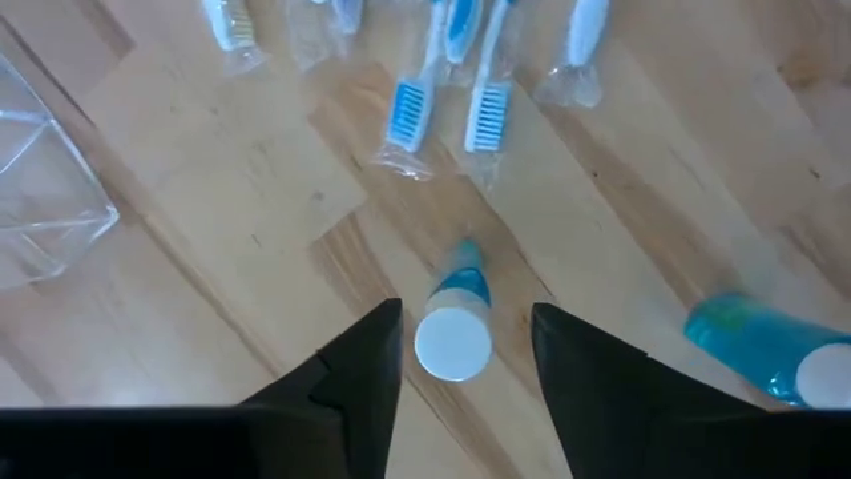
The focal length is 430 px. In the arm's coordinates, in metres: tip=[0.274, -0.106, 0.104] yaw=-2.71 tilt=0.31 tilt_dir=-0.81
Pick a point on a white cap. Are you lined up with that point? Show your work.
White cap: at (454, 346)
Going straight down, the gripper lands at: (470, 306)
Gap right in the image ~ -0.005 m
Gap up in the image ~ -0.012 m
Image right, in the arm's axes = (cos(yaw), sin(yaw)) = (cos(-2.71), sin(-2.71)) = (-0.908, -0.418)
Image up, in the arm's axes = (-sin(yaw), cos(yaw)) = (0.418, -0.908)
Move = gap right * image right + gap up * image up = -0.005 * (-0.908, -0.418) + (-0.012) * (0.418, -0.908) = (0.000, 0.013) m
New position = tip + move = (0.274, -0.106) + (0.000, 0.013) = (0.274, -0.093) m
Distance to move = sqrt(0.000**2 + 0.013**2) = 0.013 m
Lined up (within 0.02 m)? 0.013 < 0.02, so yes
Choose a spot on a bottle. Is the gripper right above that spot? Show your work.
Bottle: at (785, 351)
Going straight down, the gripper lands at: (470, 306)
Gap right in the image ~ 0.110 m
Gap up in the image ~ -0.022 m
Image right, in the arm's axes = (cos(yaw), sin(yaw)) = (cos(-2.71), sin(-2.71)) = (-0.908, -0.418)
Image up, in the arm's axes = (-sin(yaw), cos(yaw)) = (0.418, -0.908)
Move = gap right * image right + gap up * image up = 0.110 * (-0.908, -0.418) + (-0.022) * (0.418, -0.908) = (-0.109, -0.026) m
New position = tip + move = (0.274, -0.106) + (-0.109, -0.026) = (0.165, -0.132) m
Distance to move = sqrt((-0.109)**2 + (-0.026)**2) = 0.112 m
Lined up (within 0.02 m)? 0.112 >= 0.02, so no
